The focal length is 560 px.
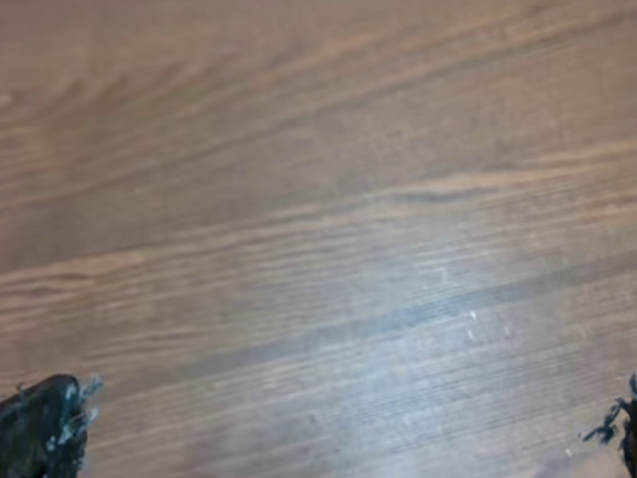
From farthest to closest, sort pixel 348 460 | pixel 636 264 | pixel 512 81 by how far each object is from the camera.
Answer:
pixel 512 81, pixel 636 264, pixel 348 460

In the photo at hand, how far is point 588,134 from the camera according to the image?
340 millimetres

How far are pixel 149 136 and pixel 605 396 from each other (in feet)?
0.967

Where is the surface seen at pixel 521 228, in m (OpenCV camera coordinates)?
(0.118, -0.006, 0.316)

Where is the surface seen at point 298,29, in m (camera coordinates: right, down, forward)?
(-0.013, -0.143, 0.375)

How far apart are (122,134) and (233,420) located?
0.182m

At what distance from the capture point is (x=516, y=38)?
37.2 centimetres

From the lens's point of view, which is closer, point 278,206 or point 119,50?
point 278,206

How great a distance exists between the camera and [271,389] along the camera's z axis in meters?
0.284

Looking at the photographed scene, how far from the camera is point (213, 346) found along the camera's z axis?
293 mm

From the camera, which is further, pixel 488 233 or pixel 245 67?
pixel 245 67

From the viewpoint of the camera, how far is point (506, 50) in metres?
0.367

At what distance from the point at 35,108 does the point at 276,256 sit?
180 millimetres

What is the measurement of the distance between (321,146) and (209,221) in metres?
0.080

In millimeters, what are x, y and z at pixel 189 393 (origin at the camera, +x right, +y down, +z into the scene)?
(-63, 76, 285)

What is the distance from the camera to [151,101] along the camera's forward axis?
353mm

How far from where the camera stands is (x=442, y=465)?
0.880ft

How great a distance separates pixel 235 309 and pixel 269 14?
208mm

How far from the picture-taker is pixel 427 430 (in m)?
0.275

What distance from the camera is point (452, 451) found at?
271mm

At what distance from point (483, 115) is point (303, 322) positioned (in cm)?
17.4

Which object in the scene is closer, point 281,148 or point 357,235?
point 357,235

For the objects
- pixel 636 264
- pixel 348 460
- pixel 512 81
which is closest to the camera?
pixel 348 460
